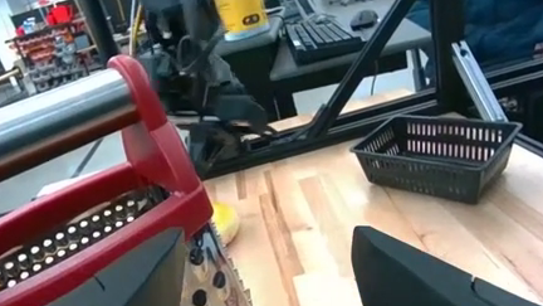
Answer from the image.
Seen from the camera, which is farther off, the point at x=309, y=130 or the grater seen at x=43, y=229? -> The point at x=309, y=130
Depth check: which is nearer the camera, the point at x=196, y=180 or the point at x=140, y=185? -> The point at x=196, y=180
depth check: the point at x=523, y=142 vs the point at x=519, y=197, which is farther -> The point at x=523, y=142
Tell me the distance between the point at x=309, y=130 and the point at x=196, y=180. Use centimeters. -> Roughly 50.8 centimetres
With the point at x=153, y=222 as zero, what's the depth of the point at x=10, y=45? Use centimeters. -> Roughly 395.0 centimetres
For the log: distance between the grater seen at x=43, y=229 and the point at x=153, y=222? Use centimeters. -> Roughly 8.2 centimetres
